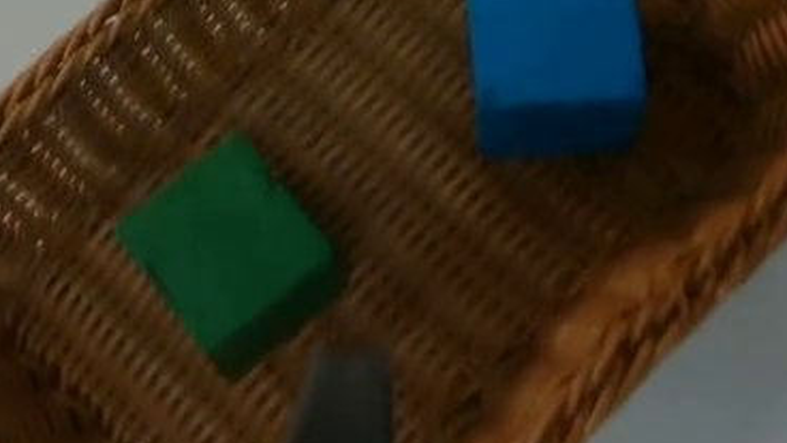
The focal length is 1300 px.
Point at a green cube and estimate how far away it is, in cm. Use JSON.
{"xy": [240, 264], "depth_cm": 38.1}
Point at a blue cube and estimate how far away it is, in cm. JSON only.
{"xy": [554, 33], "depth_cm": 39.5}
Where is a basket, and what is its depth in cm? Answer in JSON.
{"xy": [522, 289], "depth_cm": 42.0}
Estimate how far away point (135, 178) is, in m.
0.450
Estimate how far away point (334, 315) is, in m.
0.423
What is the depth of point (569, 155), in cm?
43.3
